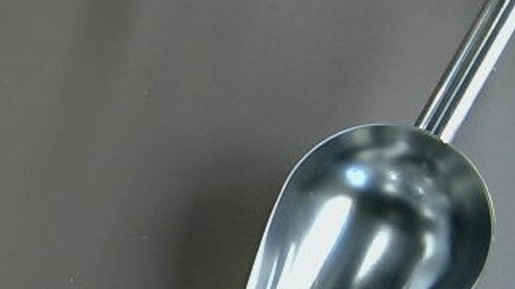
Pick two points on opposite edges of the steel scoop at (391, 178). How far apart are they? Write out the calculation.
Physical size ≈ 8.5 cm
Edge pixels: (338, 133), (485, 257)
Size in pixels = √((485 − 338)² + (257 − 133)²) = 192 px
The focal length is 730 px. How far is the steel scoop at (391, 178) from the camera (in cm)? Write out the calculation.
Depth = focal length × physical size ÷ size in pixels = 730 × 8.5 ÷ 192 = 32.3 cm
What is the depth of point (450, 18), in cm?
38.8
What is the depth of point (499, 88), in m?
0.38
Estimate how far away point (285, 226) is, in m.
0.34
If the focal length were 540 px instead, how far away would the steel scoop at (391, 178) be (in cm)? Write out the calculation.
Depth = focal length × physical size ÷ size in pixels = 540 × 8.5 ÷ 192 = 23.9 cm
